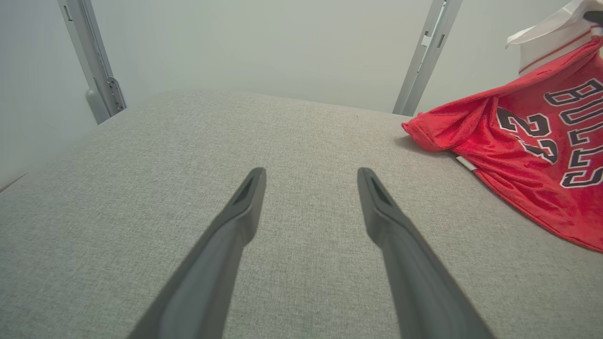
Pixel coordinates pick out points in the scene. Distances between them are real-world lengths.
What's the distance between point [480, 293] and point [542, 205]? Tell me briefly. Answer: The Euclidean distance from point [480, 293] to point [542, 205] measures 15.4 centimetres.
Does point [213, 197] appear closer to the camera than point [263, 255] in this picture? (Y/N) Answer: N.
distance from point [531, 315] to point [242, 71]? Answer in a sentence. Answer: The actual distance between point [531, 315] and point [242, 71] is close to 80.0 centimetres.
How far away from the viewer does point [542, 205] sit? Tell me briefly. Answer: From the lens, point [542, 205] is about 25.2 centimetres away.
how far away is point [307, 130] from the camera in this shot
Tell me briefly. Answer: The picture puts point [307, 130] at a depth of 35.6 centimetres.
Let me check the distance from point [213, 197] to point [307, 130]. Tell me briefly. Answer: From point [213, 197] to point [307, 130] it is 17.8 centimetres.
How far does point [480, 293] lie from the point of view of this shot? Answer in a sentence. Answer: From where the picture was taken, point [480, 293] is about 18.9 centimetres away.
